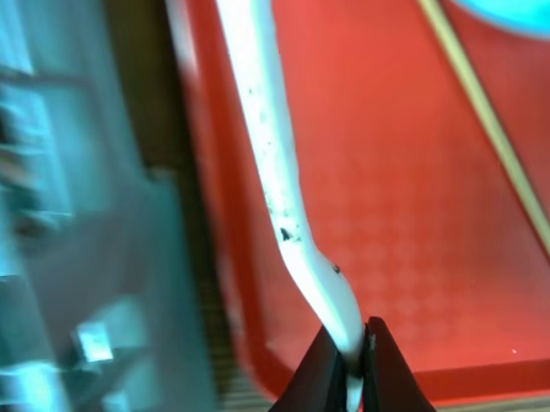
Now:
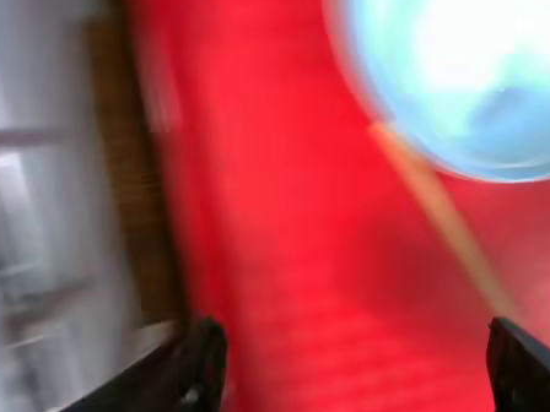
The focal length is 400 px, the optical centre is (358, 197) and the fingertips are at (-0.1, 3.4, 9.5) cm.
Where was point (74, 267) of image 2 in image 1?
[58, 63]
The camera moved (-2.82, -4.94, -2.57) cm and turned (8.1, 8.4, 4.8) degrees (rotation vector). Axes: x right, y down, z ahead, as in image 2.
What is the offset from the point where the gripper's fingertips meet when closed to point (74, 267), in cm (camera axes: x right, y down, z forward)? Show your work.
Same point in image 1: (58, 63)
Lens distortion: small
Without the rotation = (58, 63) rotated by (-8.1, -8.4, -4.8) degrees = (-42, 140)
Disparity in y = 140 − 267 = -127 px
Pixels from centre = 140 − 197 = -57 px
Depth = (focal length × move down − pixels from centre × move ahead) / disparity = (400 × (-4.94) − (-57) × (-2.57)) / (-127) = (-1976 − 146.49) / (-127) = -2122.49 / (-127) = 16.7 cm
Right of the camera ≈ -12.0 cm
Down from the camera ≈ 3.0 cm
From the fingertips = (right, down, depth) − fingertips = (-12.0, 3.0, 16.7) − (-0.1, 3.4, 9.5) = (-11.9, -0.4, 7.2) cm
Between the fingers? no
